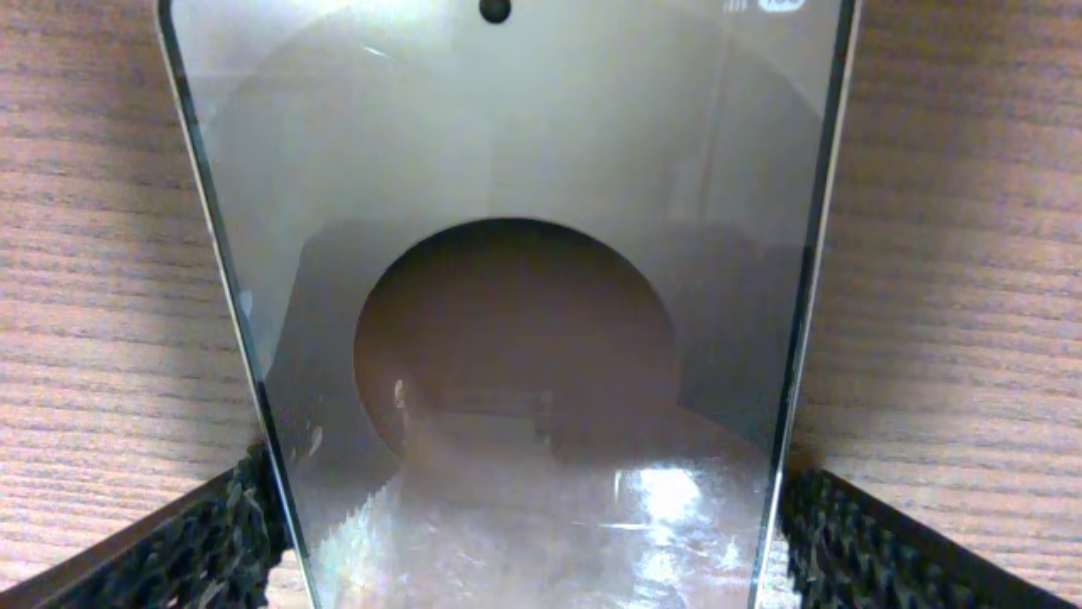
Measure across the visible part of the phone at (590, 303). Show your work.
True size ≈ 8.0 cm
Edge pixels: (230, 303), (810, 303)
Size in the image = 810 − 230 = 580 px
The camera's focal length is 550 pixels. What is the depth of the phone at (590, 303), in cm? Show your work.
Distance = focal length × true size ÷ size in the image = 550 × 8.0 ÷ 580 = 7.6 cm
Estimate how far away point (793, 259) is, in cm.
7.3
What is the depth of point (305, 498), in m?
0.09
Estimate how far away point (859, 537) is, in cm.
7.5
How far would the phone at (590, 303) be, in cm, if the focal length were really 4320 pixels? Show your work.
Distance = focal length × true size ÷ size in the image = 4320 × 8.0 ÷ 580 = 59.6 cm
